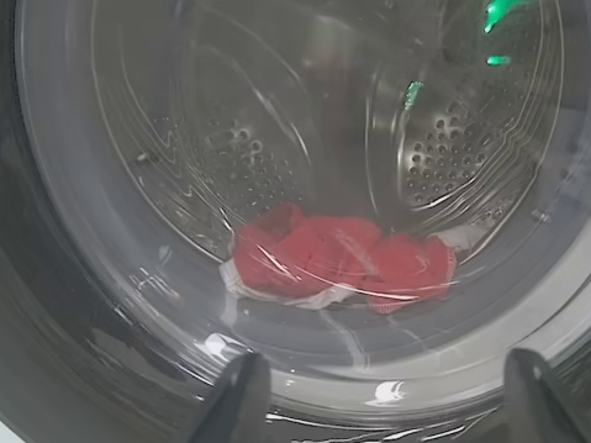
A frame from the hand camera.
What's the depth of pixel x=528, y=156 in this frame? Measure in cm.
36.6

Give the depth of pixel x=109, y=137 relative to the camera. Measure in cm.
37.2

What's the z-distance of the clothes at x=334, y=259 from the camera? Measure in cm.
42.3

